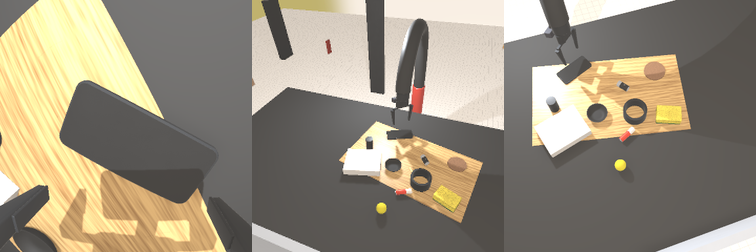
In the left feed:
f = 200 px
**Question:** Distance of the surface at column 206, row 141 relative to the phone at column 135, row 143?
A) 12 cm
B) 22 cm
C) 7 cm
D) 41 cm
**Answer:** C

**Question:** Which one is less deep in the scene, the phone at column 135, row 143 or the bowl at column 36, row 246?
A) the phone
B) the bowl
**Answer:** A

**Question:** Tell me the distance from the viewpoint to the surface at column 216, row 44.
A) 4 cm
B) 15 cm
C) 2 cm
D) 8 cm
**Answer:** B

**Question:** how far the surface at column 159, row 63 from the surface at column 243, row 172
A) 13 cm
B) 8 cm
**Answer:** A

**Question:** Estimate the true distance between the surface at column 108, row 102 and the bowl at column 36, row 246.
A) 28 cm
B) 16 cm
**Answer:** A

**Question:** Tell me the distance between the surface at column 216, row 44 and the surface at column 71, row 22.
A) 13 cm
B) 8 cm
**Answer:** A

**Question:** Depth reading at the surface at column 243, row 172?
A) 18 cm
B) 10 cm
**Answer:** A

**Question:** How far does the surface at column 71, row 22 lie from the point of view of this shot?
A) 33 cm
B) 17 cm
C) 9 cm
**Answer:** B

